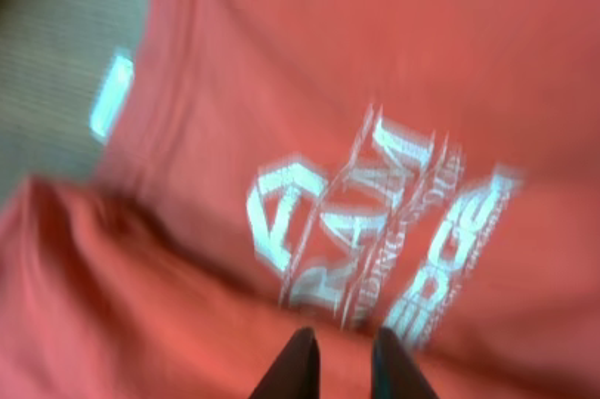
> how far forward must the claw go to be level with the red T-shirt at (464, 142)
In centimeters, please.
The red T-shirt at (464, 142): 10.0cm.
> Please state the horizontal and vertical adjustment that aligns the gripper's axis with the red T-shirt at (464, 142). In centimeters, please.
Translate 4.5cm right and 0.5cm up.
